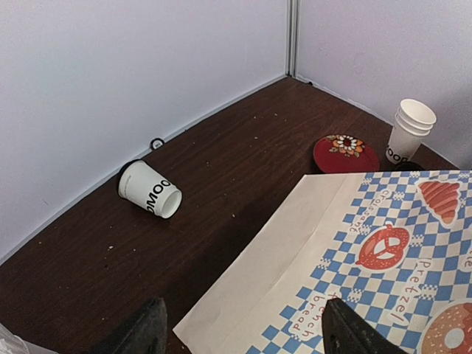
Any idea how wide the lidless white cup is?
75mm
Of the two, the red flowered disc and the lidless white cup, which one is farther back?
the red flowered disc
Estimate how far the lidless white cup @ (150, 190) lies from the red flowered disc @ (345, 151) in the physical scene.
434mm
